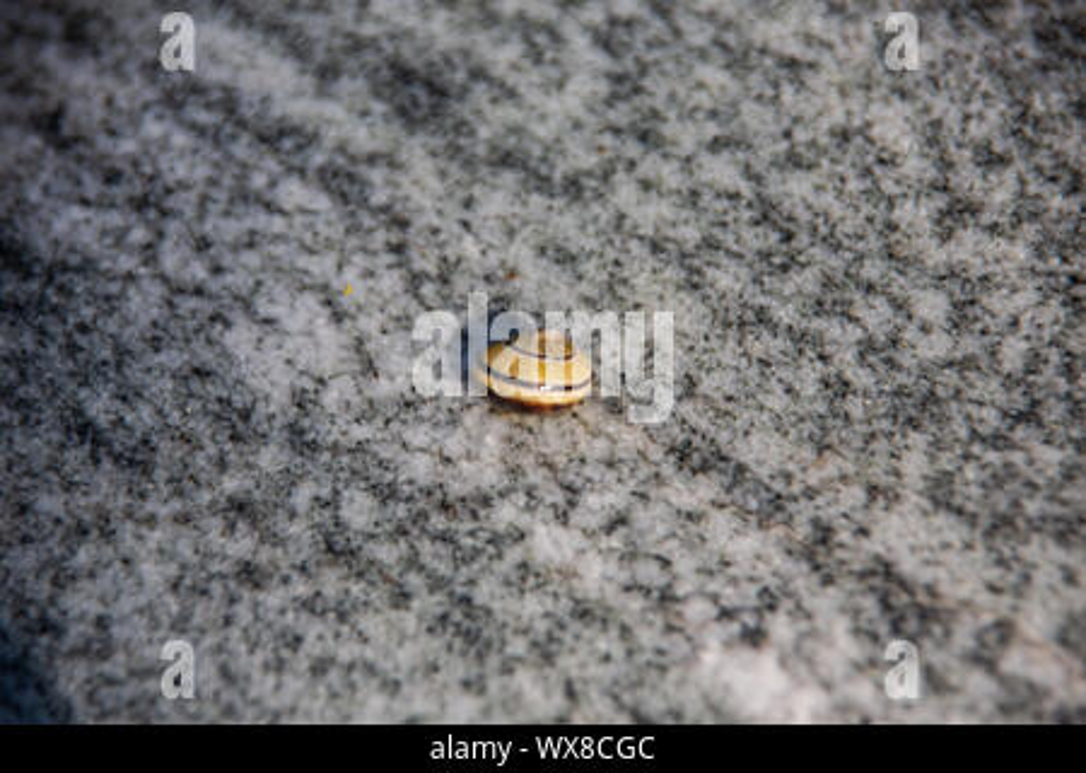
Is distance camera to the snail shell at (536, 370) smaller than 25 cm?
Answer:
Yes
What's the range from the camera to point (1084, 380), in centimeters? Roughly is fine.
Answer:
Roughly 14 cm from the viewpoint.
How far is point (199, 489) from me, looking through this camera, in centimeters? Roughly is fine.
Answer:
Maybe 14 cm.
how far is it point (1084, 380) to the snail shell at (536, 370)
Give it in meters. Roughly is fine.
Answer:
That's roughly 0.09 m.
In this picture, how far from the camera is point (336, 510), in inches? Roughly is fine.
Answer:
Roughly 5 in.
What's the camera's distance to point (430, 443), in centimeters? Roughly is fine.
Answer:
Around 14 cm.
